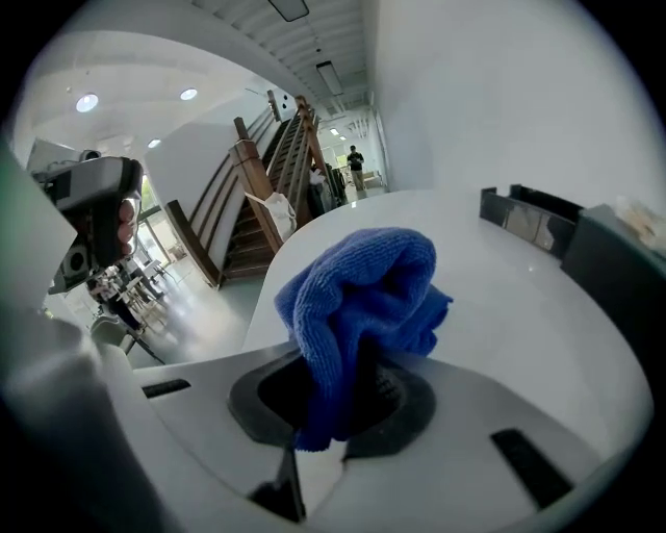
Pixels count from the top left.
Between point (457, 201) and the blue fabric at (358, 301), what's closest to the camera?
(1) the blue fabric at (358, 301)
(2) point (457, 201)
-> 1
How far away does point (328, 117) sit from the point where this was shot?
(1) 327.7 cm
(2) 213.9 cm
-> 1
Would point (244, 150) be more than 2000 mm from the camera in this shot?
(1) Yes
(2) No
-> 2
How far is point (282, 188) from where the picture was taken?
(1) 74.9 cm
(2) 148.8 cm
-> 2
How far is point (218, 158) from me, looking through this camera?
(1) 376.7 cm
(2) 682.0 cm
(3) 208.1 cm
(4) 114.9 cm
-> 3
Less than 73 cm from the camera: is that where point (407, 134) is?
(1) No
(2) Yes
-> 1
